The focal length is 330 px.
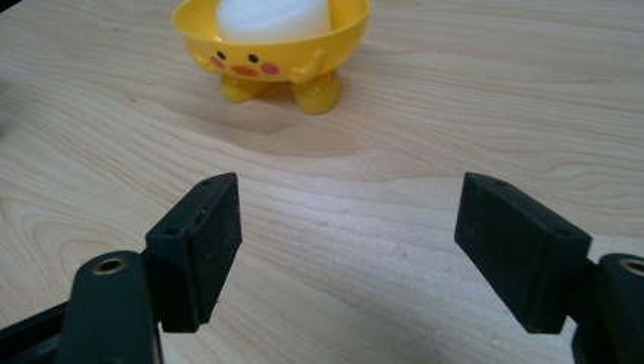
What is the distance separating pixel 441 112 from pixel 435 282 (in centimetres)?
10.4

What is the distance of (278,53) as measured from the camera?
17.1cm

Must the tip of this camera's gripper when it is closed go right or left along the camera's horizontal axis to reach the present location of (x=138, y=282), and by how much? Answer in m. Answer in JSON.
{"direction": "left", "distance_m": 0.042}

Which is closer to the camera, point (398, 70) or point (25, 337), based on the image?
point (25, 337)

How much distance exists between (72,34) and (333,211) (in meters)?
0.370

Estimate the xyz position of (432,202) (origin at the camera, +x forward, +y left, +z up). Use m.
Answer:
(0.164, -0.055, -0.010)

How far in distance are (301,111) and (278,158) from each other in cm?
4.0

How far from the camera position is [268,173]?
19.2cm

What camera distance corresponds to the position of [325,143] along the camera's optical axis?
19.8 cm

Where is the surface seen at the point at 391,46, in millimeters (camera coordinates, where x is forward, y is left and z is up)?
(243, -51, 100)

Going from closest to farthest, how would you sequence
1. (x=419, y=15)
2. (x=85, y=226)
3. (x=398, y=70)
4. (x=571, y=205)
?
(x=571, y=205) < (x=85, y=226) < (x=398, y=70) < (x=419, y=15)

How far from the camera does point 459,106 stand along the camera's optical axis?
19.8 cm

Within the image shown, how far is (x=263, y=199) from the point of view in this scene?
0.597 feet

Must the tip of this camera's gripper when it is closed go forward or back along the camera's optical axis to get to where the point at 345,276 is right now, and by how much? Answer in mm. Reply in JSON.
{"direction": "forward", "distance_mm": 38}

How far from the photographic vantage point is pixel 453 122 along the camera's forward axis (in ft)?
0.628

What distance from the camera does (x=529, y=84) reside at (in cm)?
20.0

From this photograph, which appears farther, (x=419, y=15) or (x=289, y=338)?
(x=419, y=15)

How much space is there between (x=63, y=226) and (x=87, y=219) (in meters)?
0.015

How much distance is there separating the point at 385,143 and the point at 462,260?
0.253ft

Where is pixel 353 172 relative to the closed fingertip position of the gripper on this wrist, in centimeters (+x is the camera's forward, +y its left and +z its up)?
(7.0, -0.9, 1.2)

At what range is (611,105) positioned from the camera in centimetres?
18.1

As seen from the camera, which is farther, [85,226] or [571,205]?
[85,226]

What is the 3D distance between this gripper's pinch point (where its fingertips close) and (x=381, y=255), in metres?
0.053

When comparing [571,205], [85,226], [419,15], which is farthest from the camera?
[419,15]

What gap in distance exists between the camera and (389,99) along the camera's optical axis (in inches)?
8.31

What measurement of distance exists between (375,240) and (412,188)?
1.36 inches

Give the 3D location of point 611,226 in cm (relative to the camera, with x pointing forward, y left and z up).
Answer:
(14.4, -12.7, -2.0)
